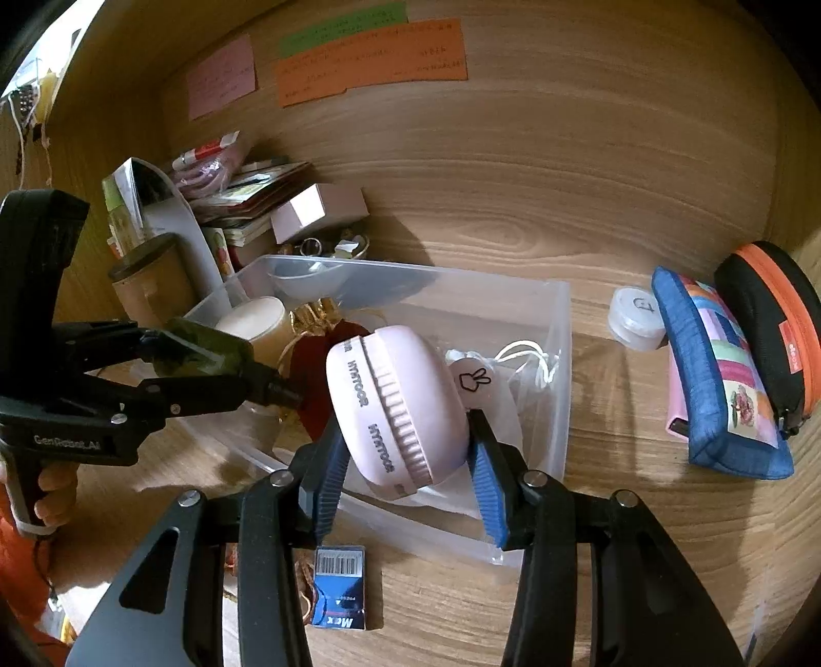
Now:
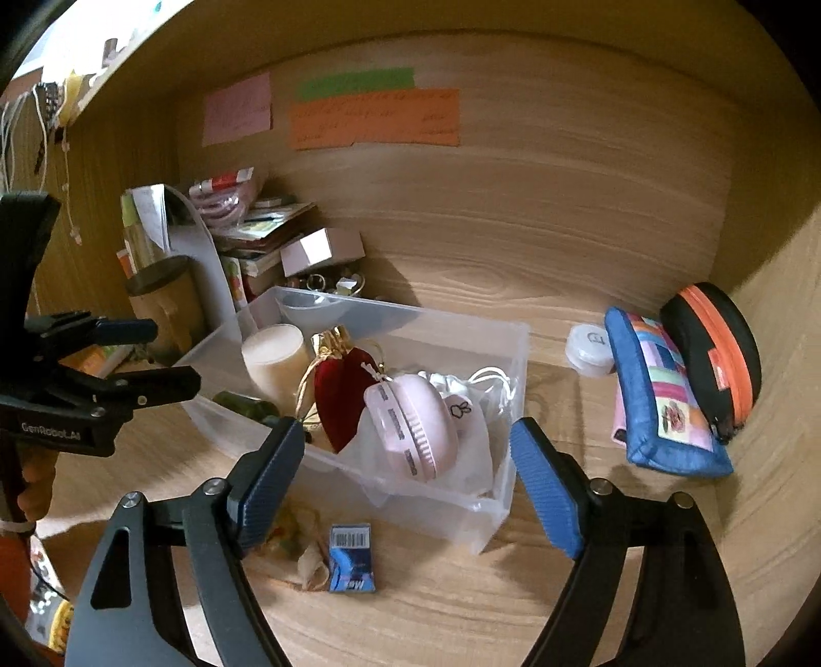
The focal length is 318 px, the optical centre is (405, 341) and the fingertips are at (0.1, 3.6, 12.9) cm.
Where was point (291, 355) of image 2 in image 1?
[269, 332]
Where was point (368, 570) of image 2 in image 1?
[358, 604]
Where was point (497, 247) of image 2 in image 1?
[521, 195]
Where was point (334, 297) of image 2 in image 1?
[331, 262]
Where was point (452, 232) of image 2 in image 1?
[467, 179]
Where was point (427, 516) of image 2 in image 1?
[436, 537]
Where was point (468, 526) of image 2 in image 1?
[488, 550]
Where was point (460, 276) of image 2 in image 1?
[478, 231]
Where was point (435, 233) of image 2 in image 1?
[448, 182]
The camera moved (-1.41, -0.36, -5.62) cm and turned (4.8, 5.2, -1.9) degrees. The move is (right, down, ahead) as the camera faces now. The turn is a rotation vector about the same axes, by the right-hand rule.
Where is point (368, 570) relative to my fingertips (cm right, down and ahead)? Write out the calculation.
In image 1: (358, 604)
Lens distortion: too large to triangulate
Depth by eye: about 15.6 cm
Right of the camera: about -2.2 cm
Down from the camera: about 13.9 cm
Offset = (right, down, depth) - fingertips = (-2.2, 13.9, 15.6) - (0.1, 3.6, 12.9) = (-2.3, 10.3, 2.7) cm
Between the fingers? no
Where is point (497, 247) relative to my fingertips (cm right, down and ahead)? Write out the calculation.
In image 1: (521, 195)
Lens distortion: too large to triangulate
Depth by eye: about 32.5 cm
Right of the camera: about 10.1 cm
Down from the camera: about -10.3 cm
Offset = (right, down, depth) - fingertips = (10.1, -10.3, 32.5) - (0.1, 3.6, 12.9) = (10.0, -13.9, 19.6) cm
Between the fingers? no
